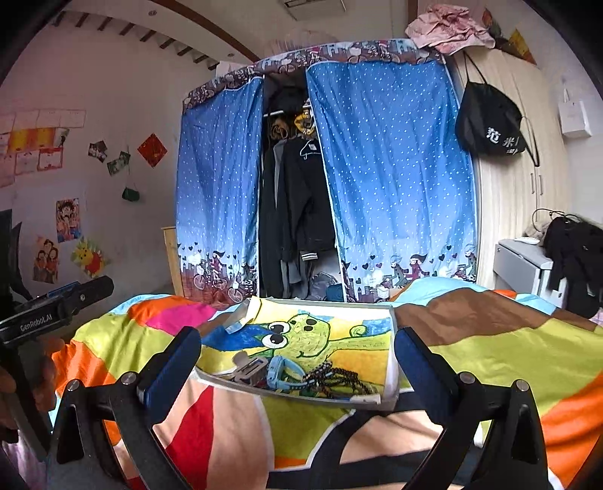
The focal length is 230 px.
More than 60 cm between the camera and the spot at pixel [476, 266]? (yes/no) Yes.
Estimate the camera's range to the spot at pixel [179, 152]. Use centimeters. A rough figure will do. 122 cm.
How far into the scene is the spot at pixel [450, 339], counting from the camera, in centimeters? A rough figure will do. 35 cm.
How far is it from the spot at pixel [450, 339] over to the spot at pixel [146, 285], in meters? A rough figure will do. 2.64 m.
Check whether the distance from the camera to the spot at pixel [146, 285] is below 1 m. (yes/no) No.
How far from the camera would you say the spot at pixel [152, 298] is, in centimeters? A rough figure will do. 82 cm.
